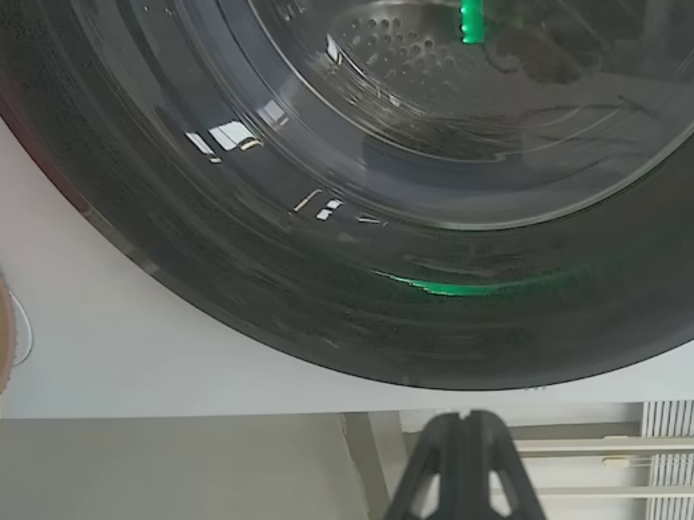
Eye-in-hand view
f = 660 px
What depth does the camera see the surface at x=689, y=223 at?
30 centimetres
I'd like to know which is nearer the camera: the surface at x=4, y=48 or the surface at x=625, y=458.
the surface at x=4, y=48
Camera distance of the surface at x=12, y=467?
59 centimetres
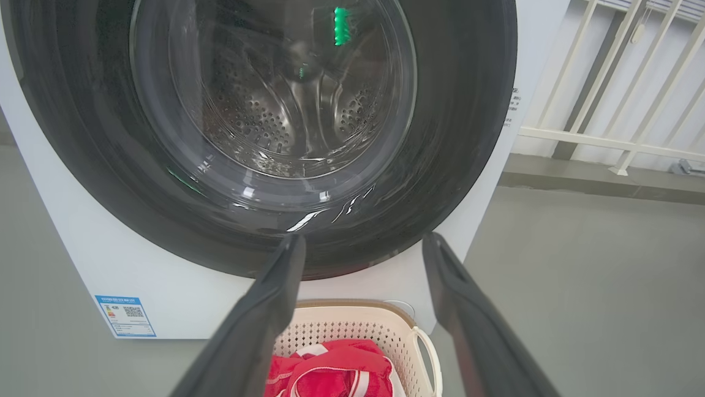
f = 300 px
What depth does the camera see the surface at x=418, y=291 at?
49 centimetres
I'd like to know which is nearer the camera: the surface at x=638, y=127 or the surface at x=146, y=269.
the surface at x=146, y=269
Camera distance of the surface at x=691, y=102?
108 centimetres
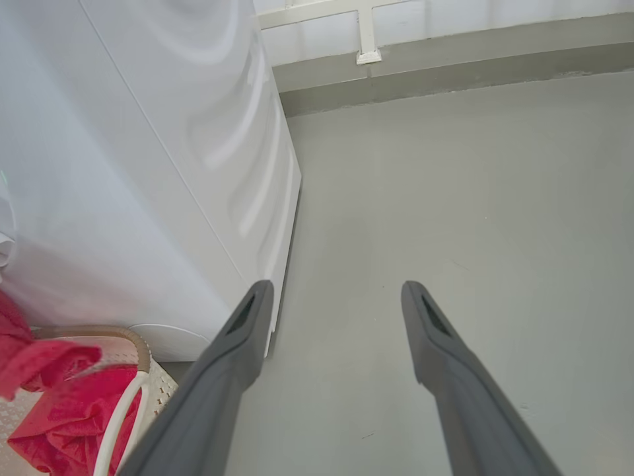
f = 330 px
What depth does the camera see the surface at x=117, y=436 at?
26 centimetres
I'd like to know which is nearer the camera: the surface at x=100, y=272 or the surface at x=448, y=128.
the surface at x=100, y=272
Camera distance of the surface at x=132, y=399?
29 centimetres
